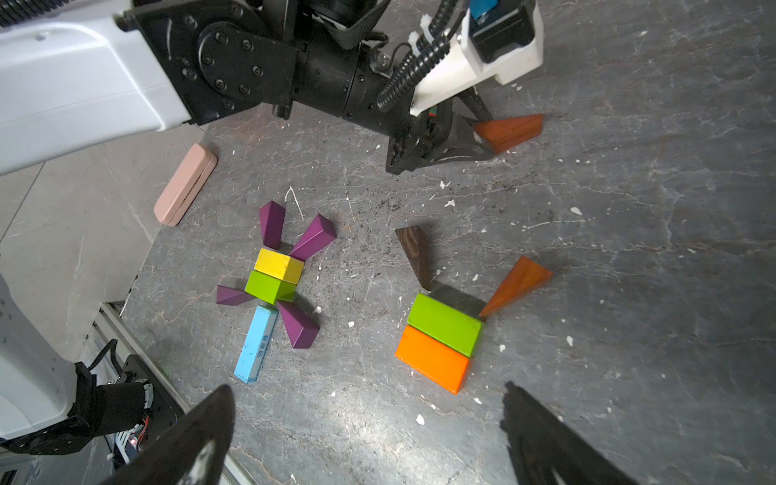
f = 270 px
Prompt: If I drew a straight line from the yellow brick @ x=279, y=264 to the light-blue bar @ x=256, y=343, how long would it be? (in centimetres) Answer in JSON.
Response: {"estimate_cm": 9.9}

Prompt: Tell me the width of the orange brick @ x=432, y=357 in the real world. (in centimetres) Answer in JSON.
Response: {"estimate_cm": 3.0}

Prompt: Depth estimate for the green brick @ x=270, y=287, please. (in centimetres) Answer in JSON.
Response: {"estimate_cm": 34.4}

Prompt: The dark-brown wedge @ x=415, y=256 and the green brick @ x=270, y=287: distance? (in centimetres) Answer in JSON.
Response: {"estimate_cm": 19.2}

